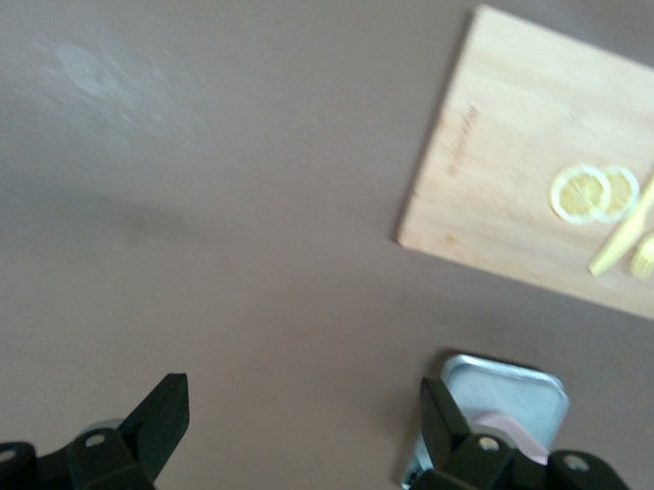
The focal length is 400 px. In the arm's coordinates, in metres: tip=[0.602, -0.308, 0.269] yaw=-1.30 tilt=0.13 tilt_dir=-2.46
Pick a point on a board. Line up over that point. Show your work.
Board: at (539, 102)
Spot straight below the gripper: (307, 254)
Error right in the picture ≈ 0.238 m
Error up in the picture ≈ 0.154 m
Picture right, in the arm's axes = (cos(yaw), sin(yaw)) = (cos(-1.30), sin(-1.30)) = (0.267, -0.964)
Picture up, in the arm's axes = (-sin(yaw), cos(yaw)) = (0.964, 0.267)
Move = error right × picture right + error up × picture up = 0.238 × (0.267, -0.964) + 0.154 × (0.964, 0.267) = (0.212, -0.188) m
Goal = tip + move = (0.602, -0.308) + (0.212, -0.188) = (0.814, -0.496) m
Distance to move = √(0.212² + (-0.188)²) = 0.283 m
Lined up before moving (within 0.02 m)? 0.283 ≥ 0.02, so no
